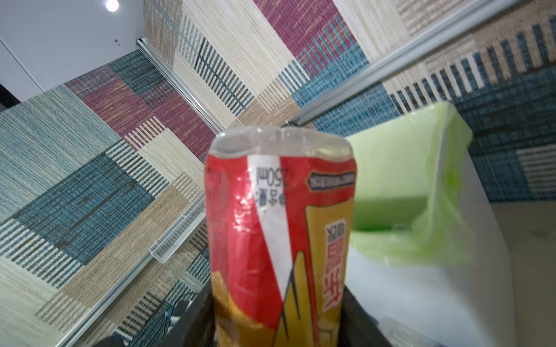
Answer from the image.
Q1. distance camera the spot at pixel (106, 158)
(in mm) No need to be exact.
A1. Roughly 649 mm.

Q2. The spot at pixel (227, 31) vs the red-and-yellow-labelled plastic bottle at pixel (279, 228): how much deeper into the scene is the first in mm? No need to be exact.
A2. Roughly 457 mm.

Q3. The spot at pixel (287, 50) to the red-and-yellow-labelled plastic bottle at pixel (279, 228), how far in mm? No need to be exact.
A3. Roughly 503 mm.

Q4. How much farther from the viewer is the spot at pixel (159, 214) than the spot at pixel (411, 290) in mm? No need to be exact.
A4. Roughly 482 mm.

Q5. Please compute the straight-line distance between the spot at pixel (227, 31) and the spot at pixel (160, 43). (in mm) No need to be exact.
A5. Roughly 340 mm.

Q6. For this image, is the camera closer to the spot at pixel (287, 50) or not, when compared with the spot at pixel (202, 281)? Yes or no?
A6. Yes.

Q7. Give me the direct distance from the spot at pixel (411, 290) to the spot at pixel (106, 158). (in mm) No need to be exact.
A7. Roughly 850 mm.

Q8. How far away from the viewer does the spot at pixel (160, 43) sit in mm? No need to be exact.
A8. Roughly 692 mm.

